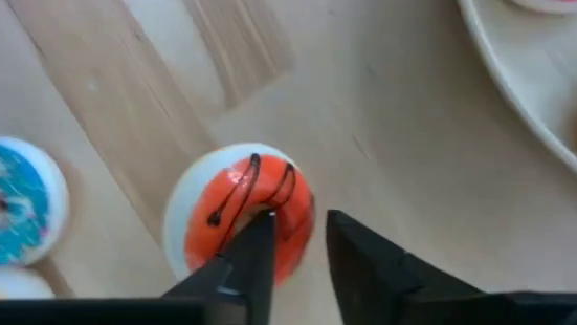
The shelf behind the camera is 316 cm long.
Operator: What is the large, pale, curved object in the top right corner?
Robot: A plate
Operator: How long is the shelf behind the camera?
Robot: 316 cm
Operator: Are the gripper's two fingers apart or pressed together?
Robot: Apart
Operator: how far away is the spot at pixel column 532, row 257 from the camera in this shot
Robot: ~11.7 centimetres
Operator: How far away from the viewer does the spot at pixel column 133, row 63 sit?
Robot: ~12.8 centimetres
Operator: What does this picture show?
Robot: A black gripper reaches toward an orange-red toy-like donut with dark drizzle on a wooden surface, with a blue one at the left and part of a pale plate at the upper right.
